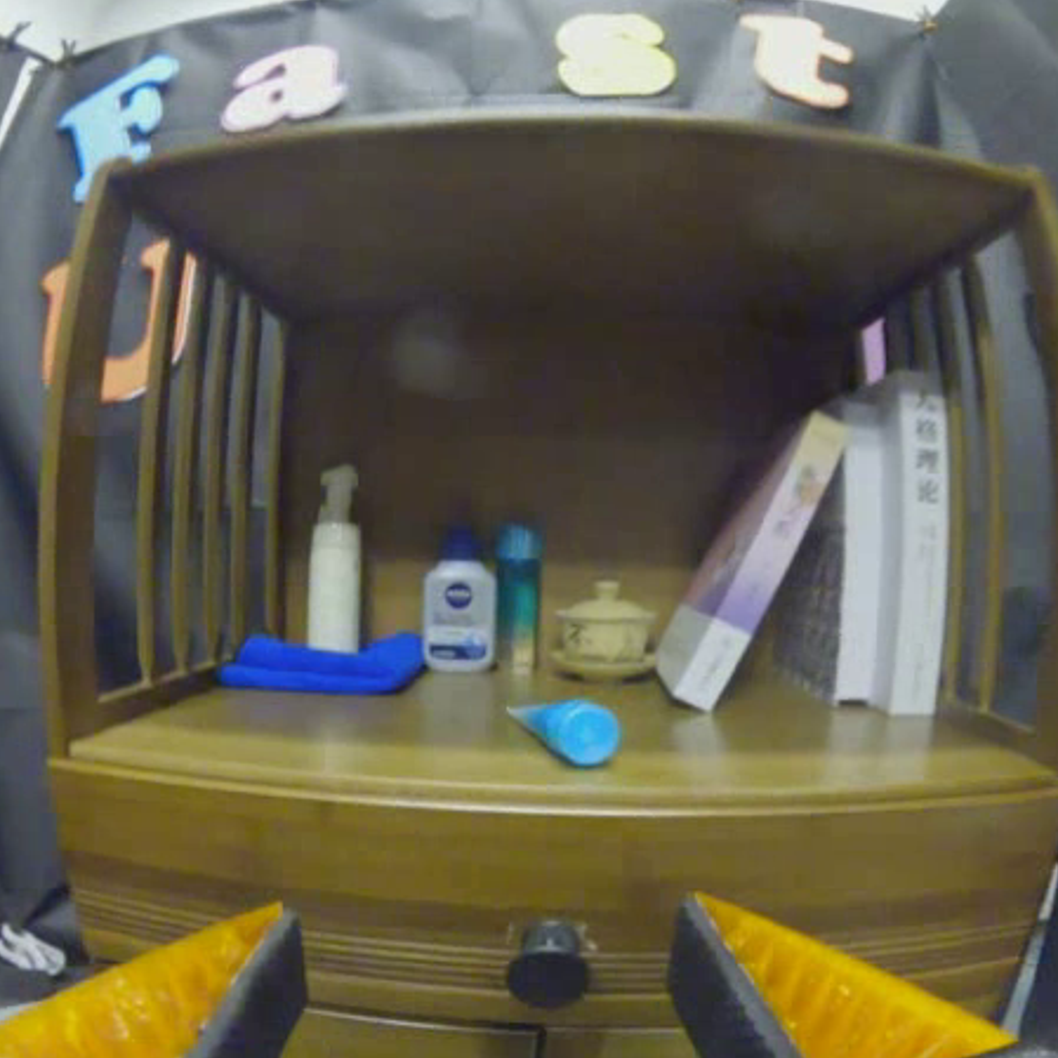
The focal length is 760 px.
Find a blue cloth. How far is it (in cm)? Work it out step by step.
Location: (276, 668)
Endpoints: (222, 665), (422, 662)
Apparent size = √((422 − 222)² + (665 − 662)²) = 200 px
Actual size ≈ 15.2 cm
Depth = focal length × actual size ÷ apparent size = 760 × 15.2 ÷ 200 = 57.8 cm
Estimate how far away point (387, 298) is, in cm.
58.3
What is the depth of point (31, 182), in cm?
91.2
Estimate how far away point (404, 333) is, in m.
0.65
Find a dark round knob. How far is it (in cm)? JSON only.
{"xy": [550, 967], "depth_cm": 28.3}
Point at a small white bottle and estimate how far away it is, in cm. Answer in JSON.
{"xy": [331, 578], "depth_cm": 62.9}
